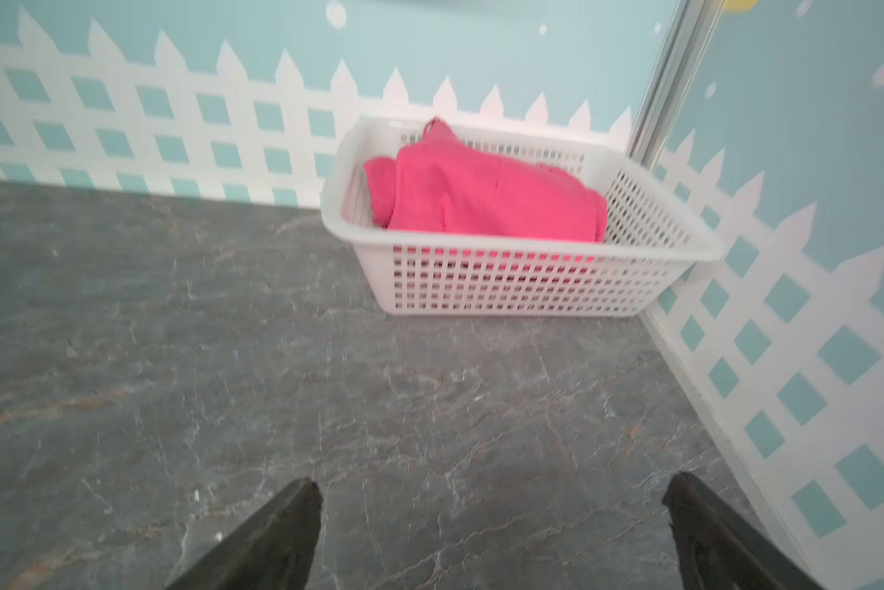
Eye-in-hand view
Q1. If I want the jaws centered on the garment near (449, 188) vertically in the wrist view, how far up or down do I go (millimeters)? A rough figure will do.
A1. up by 29

Q2. Distance from the end of the fingers to the white basket near (431, 273), please. (in millimeters) A rough figure will do. Just the number.
A2. 228

Q3. How far must you still advance to be level with the garment near (449, 188) (millimeters)? A rough figure will do. Just the number.
A3. 318

Q4. Left or right of the claw is the garment near (449, 188)?
A4. left

